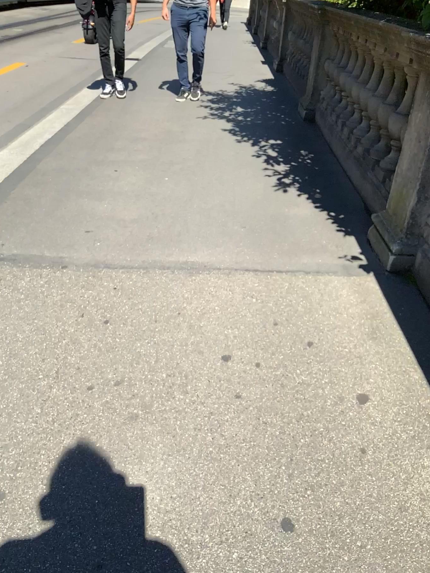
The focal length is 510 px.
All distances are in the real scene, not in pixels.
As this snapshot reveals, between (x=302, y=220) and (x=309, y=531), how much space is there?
2071 millimetres

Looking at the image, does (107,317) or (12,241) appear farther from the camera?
(12,241)

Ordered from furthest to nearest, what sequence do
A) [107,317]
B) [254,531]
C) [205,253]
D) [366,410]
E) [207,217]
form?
[207,217] > [205,253] > [107,317] > [366,410] > [254,531]

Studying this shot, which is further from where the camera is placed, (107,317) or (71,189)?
(71,189)

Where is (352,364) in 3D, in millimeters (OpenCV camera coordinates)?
(524, 300, 1943)

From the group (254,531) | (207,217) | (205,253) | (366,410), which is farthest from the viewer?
(207,217)

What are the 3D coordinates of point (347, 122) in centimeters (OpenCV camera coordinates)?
(105, -129, 400)

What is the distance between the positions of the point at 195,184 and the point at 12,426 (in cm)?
235

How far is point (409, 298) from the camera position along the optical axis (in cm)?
237

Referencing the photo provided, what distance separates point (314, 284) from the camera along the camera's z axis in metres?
2.46

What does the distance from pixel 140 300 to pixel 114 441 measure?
0.81m

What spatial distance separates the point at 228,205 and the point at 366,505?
2.19m

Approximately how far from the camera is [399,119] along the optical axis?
3.08 m

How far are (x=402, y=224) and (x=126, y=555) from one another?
196cm

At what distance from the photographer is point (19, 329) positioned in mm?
2041

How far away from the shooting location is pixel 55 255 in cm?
257

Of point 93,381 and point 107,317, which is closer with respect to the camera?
point 93,381

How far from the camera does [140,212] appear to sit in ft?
10.2

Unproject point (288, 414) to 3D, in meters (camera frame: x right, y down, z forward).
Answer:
(0.25, 0.43, 1.71)

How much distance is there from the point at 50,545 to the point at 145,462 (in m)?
0.34

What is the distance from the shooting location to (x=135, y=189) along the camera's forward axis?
3471mm

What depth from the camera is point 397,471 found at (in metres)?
1.52

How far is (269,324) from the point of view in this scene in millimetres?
2160
